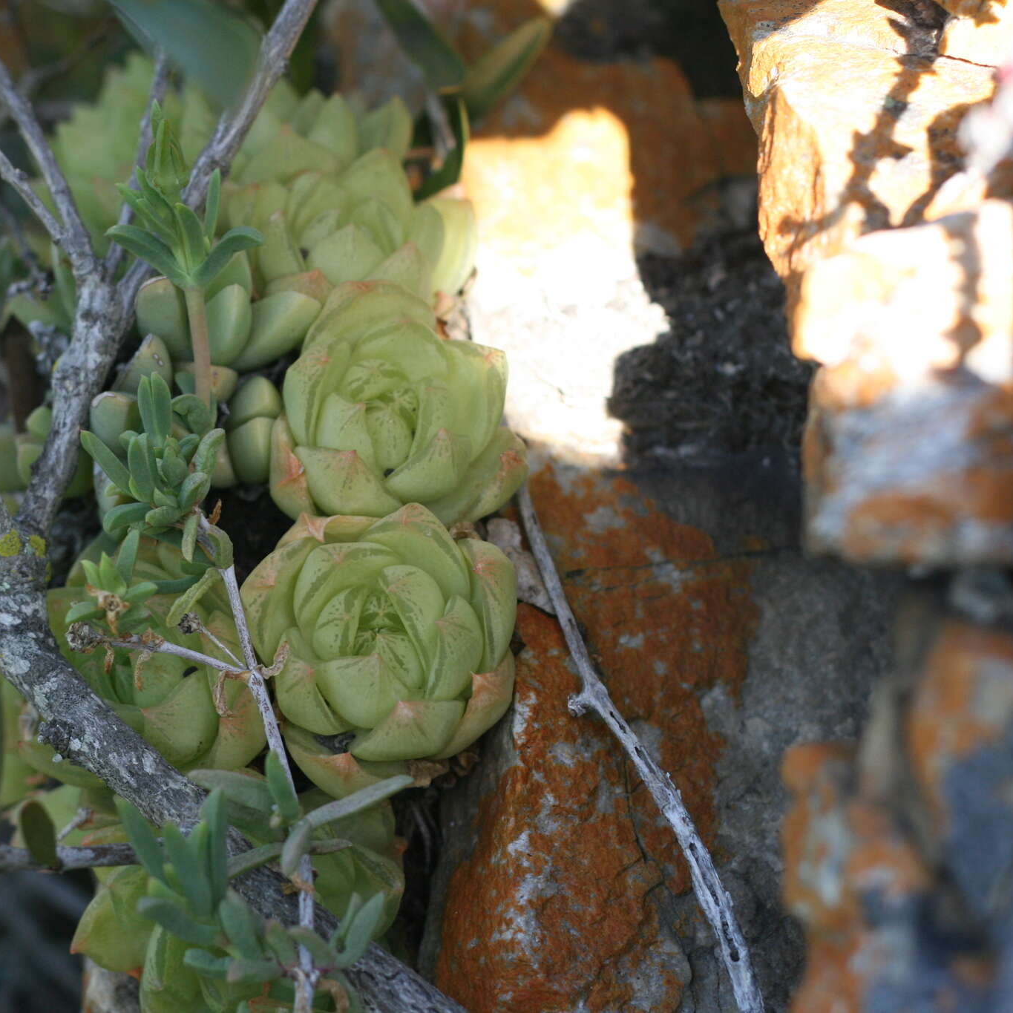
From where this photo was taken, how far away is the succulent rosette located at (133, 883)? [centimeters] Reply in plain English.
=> The camera is 36.7 cm from the succulent rosette located at (133, 883).
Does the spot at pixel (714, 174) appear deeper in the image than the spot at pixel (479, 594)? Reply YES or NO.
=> YES
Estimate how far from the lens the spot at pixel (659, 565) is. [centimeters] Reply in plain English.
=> The camera is 41.5 cm from the spot at pixel (659, 565).
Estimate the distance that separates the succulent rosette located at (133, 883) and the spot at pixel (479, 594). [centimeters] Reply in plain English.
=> Just about 11.7 cm.
